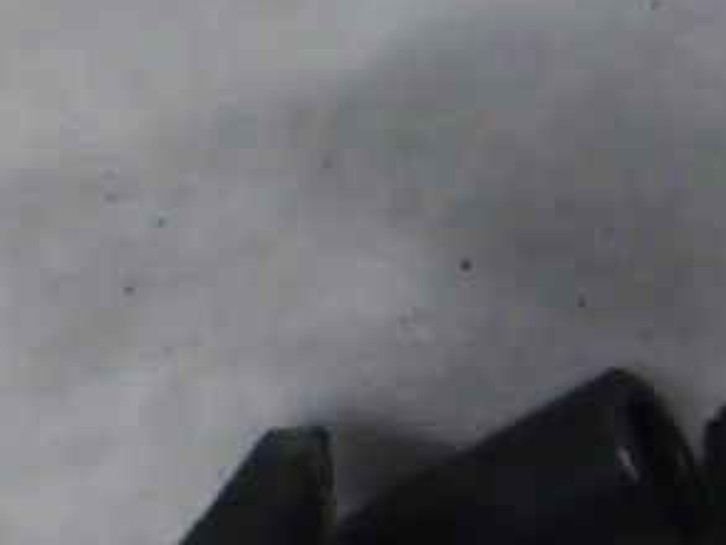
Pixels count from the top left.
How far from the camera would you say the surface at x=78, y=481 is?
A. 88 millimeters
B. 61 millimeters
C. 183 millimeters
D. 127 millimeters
D.
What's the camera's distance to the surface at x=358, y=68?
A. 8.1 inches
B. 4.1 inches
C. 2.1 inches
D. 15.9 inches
B.
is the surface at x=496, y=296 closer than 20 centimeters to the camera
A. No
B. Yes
B.
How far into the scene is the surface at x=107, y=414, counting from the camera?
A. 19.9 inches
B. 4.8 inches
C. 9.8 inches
B.
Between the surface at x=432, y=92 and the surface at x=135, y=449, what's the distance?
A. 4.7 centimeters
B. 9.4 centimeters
A.
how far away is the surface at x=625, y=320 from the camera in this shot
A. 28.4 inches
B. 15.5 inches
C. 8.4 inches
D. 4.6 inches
D.
